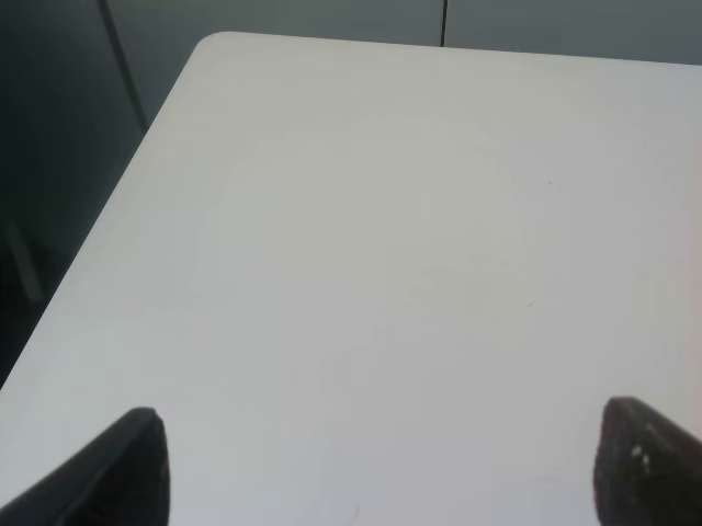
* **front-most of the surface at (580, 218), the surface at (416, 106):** surface at (580, 218)
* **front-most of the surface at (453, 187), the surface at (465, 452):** surface at (465, 452)
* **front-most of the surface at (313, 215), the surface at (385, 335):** surface at (385, 335)
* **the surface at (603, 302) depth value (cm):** 44.4
